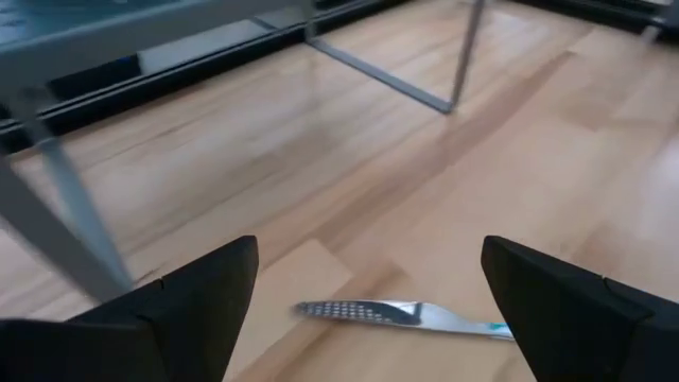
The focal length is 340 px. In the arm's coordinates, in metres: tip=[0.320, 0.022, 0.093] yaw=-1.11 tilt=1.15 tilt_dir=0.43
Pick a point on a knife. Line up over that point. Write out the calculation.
Knife: at (414, 314)
Spot straight below the gripper: (351, 370)
Offset right in the image ≈ 0.038 m
Offset up in the image ≈ 0.031 m
Image right, in the arm's axes = (cos(yaw), sin(yaw)) = (cos(-1.11), sin(-1.11)) = (0.445, -0.896)
Image up, in the arm's axes = (-sin(yaw), cos(yaw)) = (0.896, 0.445)
Move = offset right · image right + offset up · image up = 0.038 · (0.445, -0.896) + 0.031 · (0.896, 0.445) = (0.045, -0.020) m
Target = tip + move = (0.320, 0.022) + (0.045, -0.020) = (0.365, 0.002) m
Length of the move = √(0.045² + (-0.020)²) = 0.049 m
Lined up already (within 0.02 m)? 0.049 ≥ 0.02, so no
